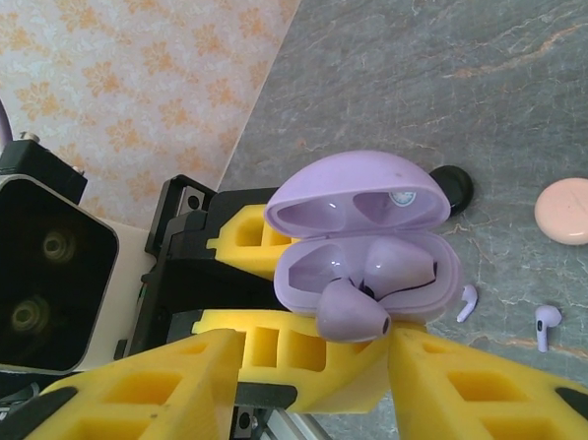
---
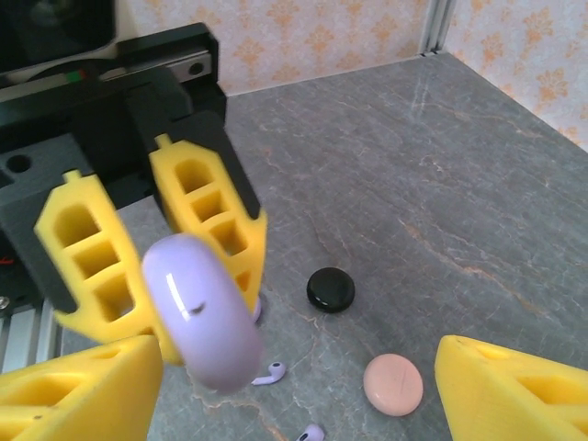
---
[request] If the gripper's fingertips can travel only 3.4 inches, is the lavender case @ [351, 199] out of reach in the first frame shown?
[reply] no
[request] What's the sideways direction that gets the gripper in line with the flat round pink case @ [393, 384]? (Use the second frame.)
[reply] right
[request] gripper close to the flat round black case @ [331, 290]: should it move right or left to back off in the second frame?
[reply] left
